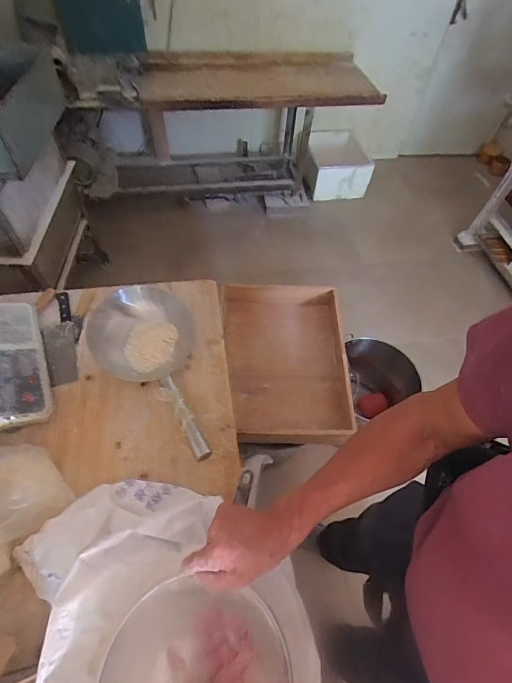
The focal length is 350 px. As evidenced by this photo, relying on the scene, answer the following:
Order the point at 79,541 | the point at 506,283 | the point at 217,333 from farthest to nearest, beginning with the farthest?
the point at 506,283 > the point at 217,333 > the point at 79,541

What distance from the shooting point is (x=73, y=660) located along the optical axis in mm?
456

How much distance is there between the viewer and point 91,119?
6.199 ft

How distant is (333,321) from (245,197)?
133.0 cm

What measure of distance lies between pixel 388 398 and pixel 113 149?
7.032 ft

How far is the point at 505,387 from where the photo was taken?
29.9 centimetres

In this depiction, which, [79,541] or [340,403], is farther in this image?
[340,403]

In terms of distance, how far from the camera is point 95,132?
196.8 centimetres

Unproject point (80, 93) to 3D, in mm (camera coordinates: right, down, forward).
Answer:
(-783, -1110, 1581)

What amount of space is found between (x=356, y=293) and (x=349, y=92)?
3.368 ft

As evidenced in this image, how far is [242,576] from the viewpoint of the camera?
16.85 inches

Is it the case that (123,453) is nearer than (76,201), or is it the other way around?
(123,453)

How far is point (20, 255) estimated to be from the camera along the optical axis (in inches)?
47.37

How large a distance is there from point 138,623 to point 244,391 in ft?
2.231

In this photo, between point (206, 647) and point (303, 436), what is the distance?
1.846ft

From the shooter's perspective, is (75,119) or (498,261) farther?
(498,261)

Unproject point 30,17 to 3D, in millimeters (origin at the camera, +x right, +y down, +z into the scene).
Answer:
(-944, -1357, 1482)

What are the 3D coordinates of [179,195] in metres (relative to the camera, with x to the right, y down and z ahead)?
(-0.464, -0.885, 2.144)

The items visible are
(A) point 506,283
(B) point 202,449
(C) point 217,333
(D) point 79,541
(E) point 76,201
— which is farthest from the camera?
(A) point 506,283

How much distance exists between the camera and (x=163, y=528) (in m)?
0.512

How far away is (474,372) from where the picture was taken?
35.0 cm

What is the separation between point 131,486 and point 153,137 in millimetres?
1987

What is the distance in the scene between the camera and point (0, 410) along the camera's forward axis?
0.697m
